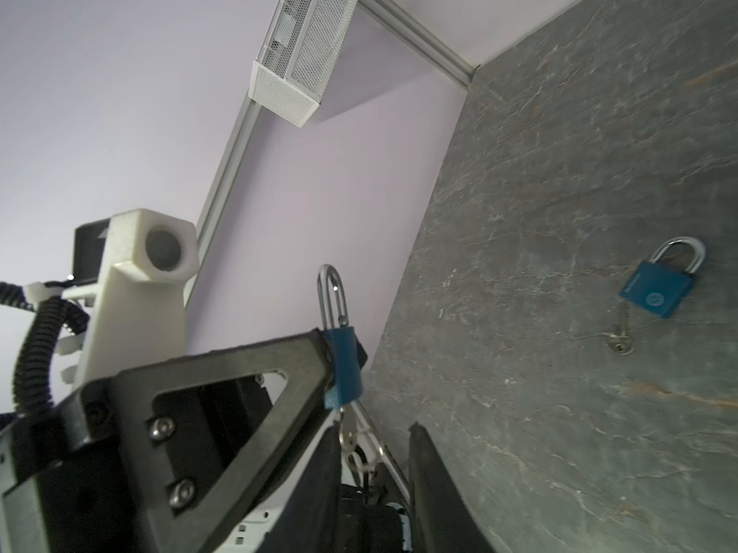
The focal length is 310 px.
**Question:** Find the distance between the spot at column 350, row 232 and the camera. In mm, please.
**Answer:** 665 millimeters

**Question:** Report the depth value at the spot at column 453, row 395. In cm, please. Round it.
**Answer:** 43 centimeters

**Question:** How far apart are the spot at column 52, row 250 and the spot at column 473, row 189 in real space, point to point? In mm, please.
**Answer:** 700 millimeters

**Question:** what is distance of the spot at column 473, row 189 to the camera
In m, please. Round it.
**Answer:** 0.53 meters

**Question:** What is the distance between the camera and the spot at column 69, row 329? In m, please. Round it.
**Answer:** 0.16 meters

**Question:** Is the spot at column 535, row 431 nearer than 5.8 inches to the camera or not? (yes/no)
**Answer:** no

